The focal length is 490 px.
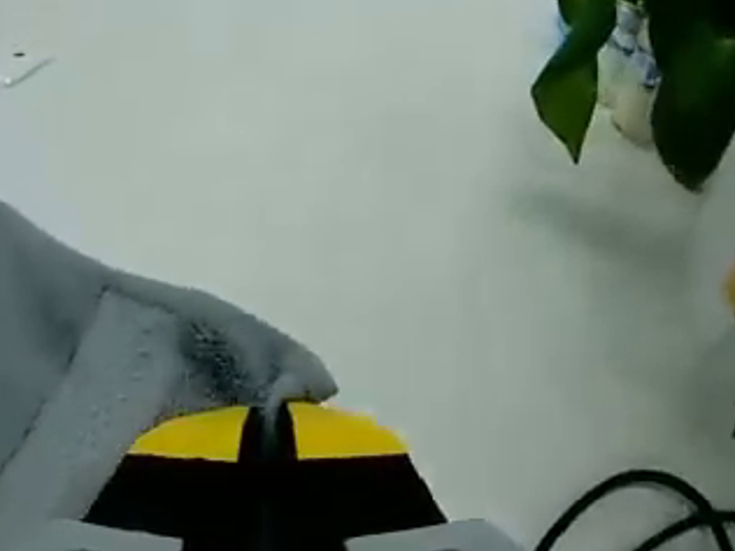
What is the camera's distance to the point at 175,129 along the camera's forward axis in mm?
257

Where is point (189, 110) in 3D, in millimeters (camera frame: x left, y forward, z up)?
(106, 271, 99)

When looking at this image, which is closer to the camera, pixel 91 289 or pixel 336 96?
pixel 91 289

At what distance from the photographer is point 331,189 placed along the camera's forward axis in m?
0.246

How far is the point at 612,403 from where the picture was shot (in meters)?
0.191

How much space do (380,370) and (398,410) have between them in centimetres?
1.8

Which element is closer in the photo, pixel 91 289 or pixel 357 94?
pixel 91 289

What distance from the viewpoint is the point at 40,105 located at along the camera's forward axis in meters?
0.253

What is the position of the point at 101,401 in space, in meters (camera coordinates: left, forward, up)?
(0.078, 0.132, -0.041)

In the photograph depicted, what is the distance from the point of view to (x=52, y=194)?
0.686 ft

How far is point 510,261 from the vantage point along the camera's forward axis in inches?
9.23

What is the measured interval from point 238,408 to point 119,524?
46 mm

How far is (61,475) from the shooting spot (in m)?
0.118

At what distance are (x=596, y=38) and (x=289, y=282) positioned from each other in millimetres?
184

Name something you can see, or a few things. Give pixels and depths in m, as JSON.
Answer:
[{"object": "white desk", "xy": [368, 110], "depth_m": 0.300}]

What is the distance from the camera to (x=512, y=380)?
0.632 feet

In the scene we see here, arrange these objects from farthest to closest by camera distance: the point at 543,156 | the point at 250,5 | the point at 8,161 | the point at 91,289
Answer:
the point at 250,5
the point at 543,156
the point at 8,161
the point at 91,289

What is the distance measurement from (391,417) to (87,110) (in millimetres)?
251
